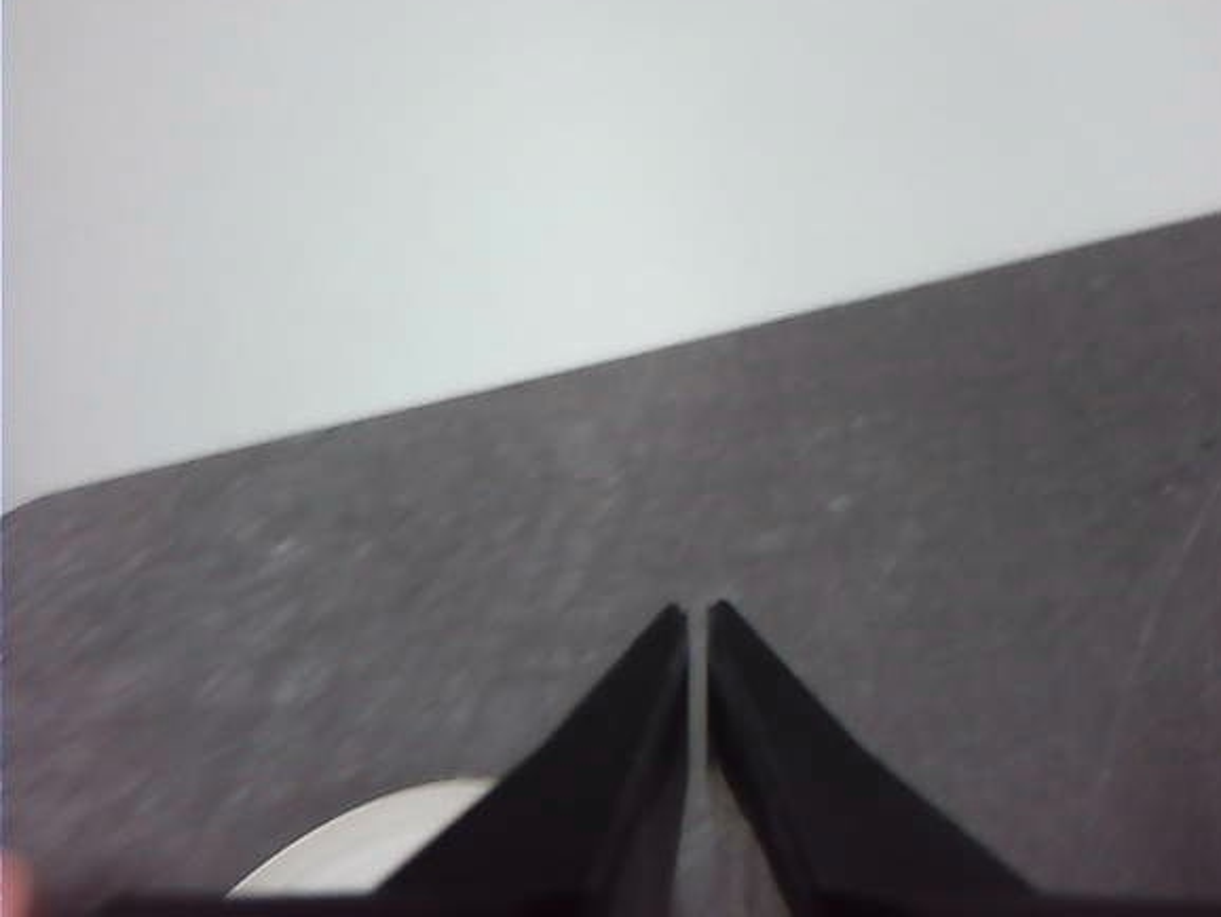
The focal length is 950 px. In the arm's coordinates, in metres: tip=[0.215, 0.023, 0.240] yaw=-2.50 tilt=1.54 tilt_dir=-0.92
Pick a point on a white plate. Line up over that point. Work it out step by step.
White plate: pixel (370, 841)
Going straight down, the gripper lands: below the picture
Error right in the picture ≈ -0.211 m
Error up in the picture ≈ 0.195 m
Picture right, in the arm's axes = (cos(yaw), sin(yaw)) = (cos(-2.50), sin(-2.50)) = (-0.801, -0.598)
Picture up, in the arm's axes = (-sin(yaw), cos(yaw)) = (0.598, -0.801)
Move = error right * picture right + error up * picture up = -0.211 * (-0.801, -0.598) + 0.195 * (0.598, -0.801) = (0.286, -0.030) m
Target = tip + move = (0.215, 0.023) + (0.286, -0.030) = (0.501, -0.007) m
Distance to move = sqrt(0.286^2 + (-0.030)^2) = 0.288 m
Lined up before the move (within 0.02 m)? 0.288 >= 0.02, so no
